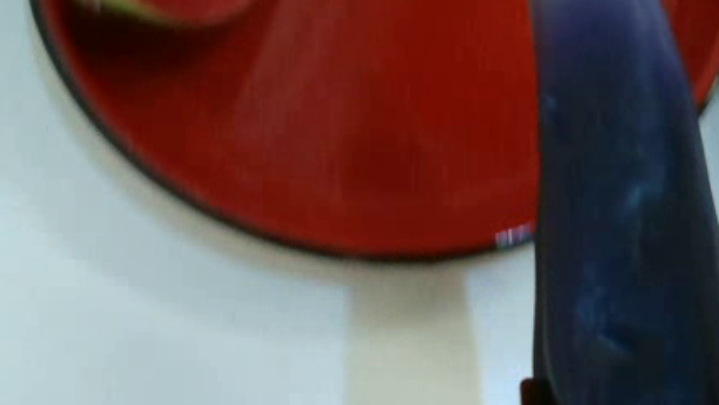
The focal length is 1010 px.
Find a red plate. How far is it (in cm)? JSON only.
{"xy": [355, 117], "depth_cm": 35.8}
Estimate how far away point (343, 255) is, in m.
0.32
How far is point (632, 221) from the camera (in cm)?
15.9
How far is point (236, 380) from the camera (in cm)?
33.6
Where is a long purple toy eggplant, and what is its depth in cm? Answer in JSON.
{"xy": [637, 352], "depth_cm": 15.3}
